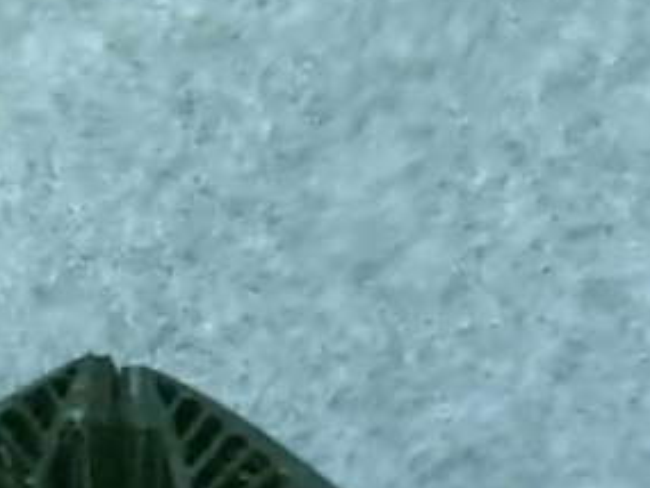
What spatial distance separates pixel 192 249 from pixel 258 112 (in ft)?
0.071

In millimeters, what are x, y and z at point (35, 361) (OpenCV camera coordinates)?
(-42, 17, 147)

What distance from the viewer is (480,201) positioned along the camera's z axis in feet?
0.466

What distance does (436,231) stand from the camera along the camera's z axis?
0.142 metres

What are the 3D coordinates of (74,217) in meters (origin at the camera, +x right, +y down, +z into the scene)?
(-0.036, -0.004, 0.146)

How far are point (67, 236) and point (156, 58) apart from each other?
29 millimetres

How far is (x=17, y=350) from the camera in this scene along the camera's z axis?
147 mm

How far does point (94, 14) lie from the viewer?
0.145 meters

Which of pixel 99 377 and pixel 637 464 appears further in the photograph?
pixel 637 464

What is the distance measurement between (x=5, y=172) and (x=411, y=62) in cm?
6.0

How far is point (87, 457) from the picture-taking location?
112mm

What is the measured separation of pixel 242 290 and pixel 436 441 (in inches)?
1.31

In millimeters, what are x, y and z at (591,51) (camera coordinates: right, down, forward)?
(35, -26, 141)

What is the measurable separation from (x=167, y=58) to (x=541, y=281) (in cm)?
6.0

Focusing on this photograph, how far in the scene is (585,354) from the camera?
0.465ft

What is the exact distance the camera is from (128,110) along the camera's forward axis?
145 millimetres

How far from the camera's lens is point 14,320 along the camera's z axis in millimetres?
147

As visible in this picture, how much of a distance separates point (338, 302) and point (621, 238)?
0.038 meters

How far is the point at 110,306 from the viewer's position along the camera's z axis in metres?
0.146

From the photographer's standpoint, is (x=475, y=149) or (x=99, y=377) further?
(x=475, y=149)

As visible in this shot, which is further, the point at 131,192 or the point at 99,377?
the point at 131,192
